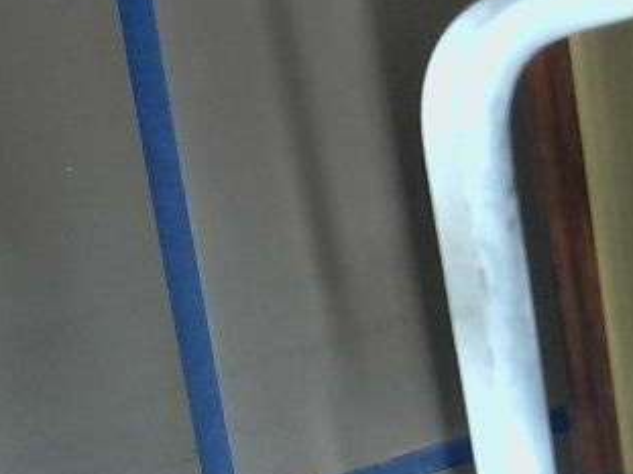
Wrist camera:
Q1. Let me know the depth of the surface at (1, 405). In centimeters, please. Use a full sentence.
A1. The depth of the surface at (1, 405) is 26.4 cm.

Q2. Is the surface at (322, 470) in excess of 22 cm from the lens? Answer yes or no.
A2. yes

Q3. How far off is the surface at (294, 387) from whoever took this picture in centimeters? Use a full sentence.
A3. The distance from the camera to the surface at (294, 387) comes out to 29.8 cm.

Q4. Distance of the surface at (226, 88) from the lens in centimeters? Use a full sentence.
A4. From the look of it, the surface at (226, 88) is 26.9 cm from the camera.

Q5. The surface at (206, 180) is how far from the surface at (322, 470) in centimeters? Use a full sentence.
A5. Measured in 3D, the distance from the surface at (322, 470) to the surface at (206, 180) is 10.3 cm.

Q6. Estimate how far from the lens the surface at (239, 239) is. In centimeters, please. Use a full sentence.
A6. From the look of it, the surface at (239, 239) is 28.1 cm from the camera.

